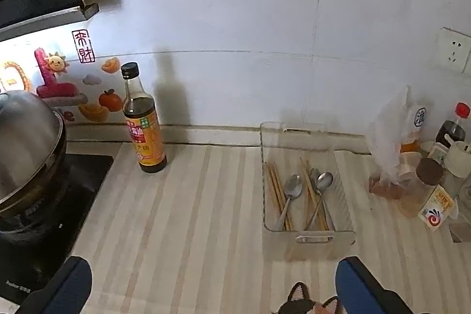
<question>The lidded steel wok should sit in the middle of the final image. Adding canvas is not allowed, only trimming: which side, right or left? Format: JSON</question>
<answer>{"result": "right"}</answer>
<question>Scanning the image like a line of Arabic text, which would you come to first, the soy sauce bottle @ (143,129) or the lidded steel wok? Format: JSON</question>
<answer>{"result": "the soy sauce bottle"}</answer>
